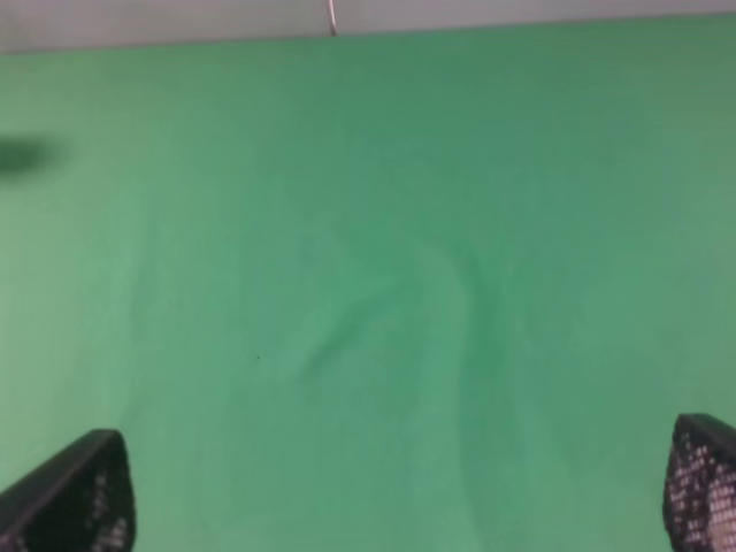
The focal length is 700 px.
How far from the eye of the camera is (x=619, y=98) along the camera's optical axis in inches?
22.58

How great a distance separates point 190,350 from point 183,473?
0.267 ft

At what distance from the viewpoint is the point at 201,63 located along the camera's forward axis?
64.3cm

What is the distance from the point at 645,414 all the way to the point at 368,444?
5.98 inches

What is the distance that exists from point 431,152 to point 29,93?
1.195 ft

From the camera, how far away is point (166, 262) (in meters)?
0.483

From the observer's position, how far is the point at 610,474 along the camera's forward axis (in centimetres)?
36.4

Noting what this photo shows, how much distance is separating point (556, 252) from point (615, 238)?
0.042 metres

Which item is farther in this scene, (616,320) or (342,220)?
(342,220)

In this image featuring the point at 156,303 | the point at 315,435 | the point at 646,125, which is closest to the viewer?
the point at 315,435

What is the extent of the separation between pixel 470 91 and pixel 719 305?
270mm

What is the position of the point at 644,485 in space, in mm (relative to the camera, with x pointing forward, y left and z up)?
(359, -139, -106)

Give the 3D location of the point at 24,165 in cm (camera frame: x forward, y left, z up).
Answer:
(56.0, 27.3, 8.9)

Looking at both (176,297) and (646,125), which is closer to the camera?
(176,297)

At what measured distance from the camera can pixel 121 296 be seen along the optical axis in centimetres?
46.5

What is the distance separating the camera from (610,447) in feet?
1.226

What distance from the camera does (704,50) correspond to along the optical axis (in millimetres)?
611

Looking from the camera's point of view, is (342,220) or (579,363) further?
(342,220)

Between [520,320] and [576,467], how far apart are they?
0.325 feet

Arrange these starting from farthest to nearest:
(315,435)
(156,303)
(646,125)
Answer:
(646,125) > (156,303) > (315,435)

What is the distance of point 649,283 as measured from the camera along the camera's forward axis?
44.6cm

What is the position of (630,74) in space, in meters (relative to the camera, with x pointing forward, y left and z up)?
(0.594, -0.218, 0.171)

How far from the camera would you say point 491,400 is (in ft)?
1.302
